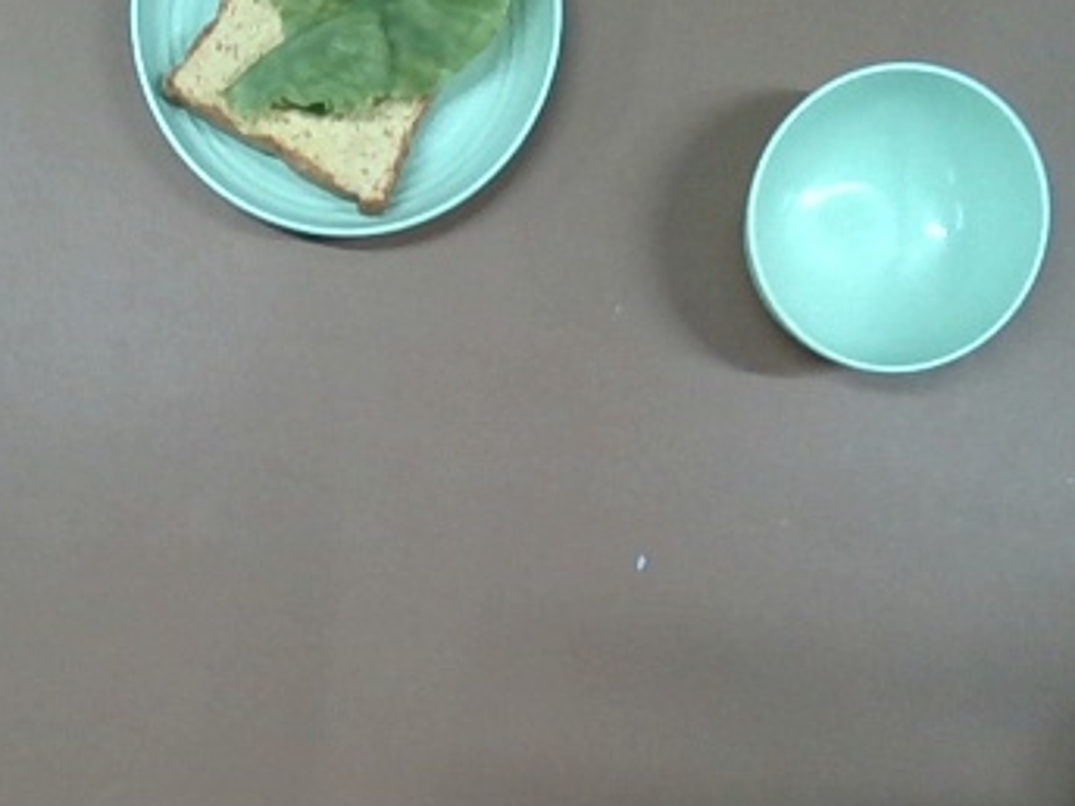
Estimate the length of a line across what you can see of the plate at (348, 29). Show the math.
Real size ≈ 19.9 cm
Opposite edges: (132, 29), (560, 29)
Apparent size = 560 - 132 = 428 px
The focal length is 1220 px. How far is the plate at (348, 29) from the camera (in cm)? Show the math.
Depth = focal length × real size / apparent size = 1220 × 19.9 / 428 = 56.7 cm
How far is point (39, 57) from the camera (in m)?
0.578
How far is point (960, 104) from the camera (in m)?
0.548
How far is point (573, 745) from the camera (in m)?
0.614
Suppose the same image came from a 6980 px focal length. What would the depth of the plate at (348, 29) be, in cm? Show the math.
Depth = focal length × real size / apparent size = 6980 × 19.9 / 428 = 324.5 cm
